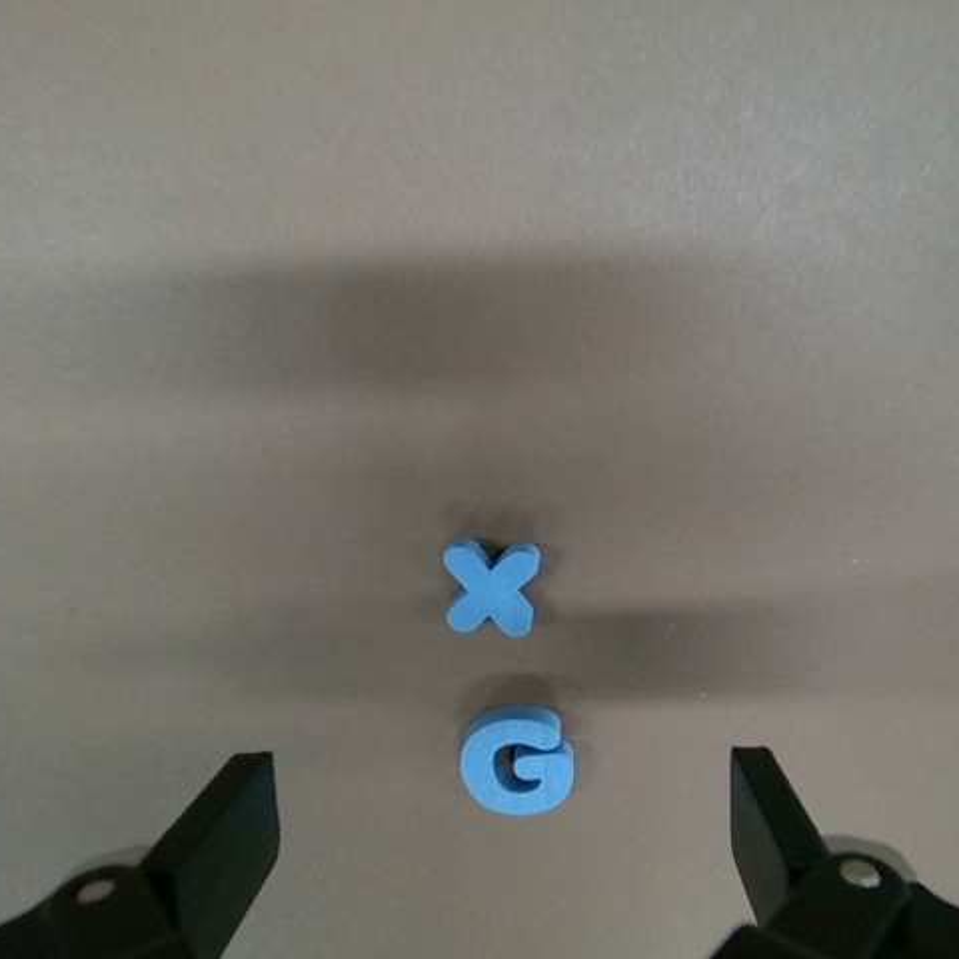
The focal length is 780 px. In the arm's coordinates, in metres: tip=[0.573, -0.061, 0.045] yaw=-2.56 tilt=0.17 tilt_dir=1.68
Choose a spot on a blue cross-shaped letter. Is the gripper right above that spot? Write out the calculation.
Blue cross-shaped letter: pixel (494, 598)
Going straight down, the gripper lands at: (526, 653)
Offset right in the image ≈ -0.007 m
Offset up in the image ≈ 0.019 m
Image right, in the arm's axes = (cos(yaw), sin(yaw)) = (cos(-2.56), sin(-2.56)) = (-0.836, -0.549)
Image up, in the arm's axes = (-sin(yaw), cos(yaw)) = (0.549, -0.836)
Move = offset right · image right + offset up · image up = -0.007 · (-0.836, -0.549) + 0.019 · (0.549, -0.836) = (0.016, -0.012) m
Target = tip + move = (0.573, -0.061) + (0.016, -0.012) = (0.589, -0.073) m
Length of the move = √(0.016² + (-0.012)²) = 0.02000 m
Lined up (within 0.02 m)? 0.02000 ≥ 0.02, so no
